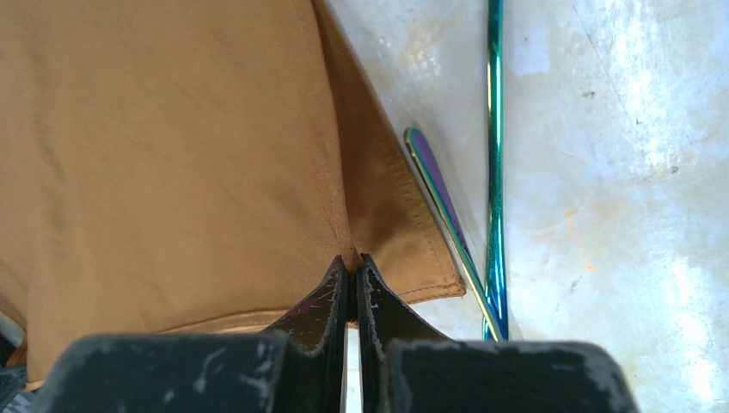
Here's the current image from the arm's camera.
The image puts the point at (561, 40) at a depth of 4.3 in.
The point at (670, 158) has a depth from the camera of 4.6 in.
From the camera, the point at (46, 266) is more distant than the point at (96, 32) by 4.8 in.
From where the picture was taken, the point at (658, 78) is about 4.2 in away.
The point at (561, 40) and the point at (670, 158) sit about 2.0 in from each other.
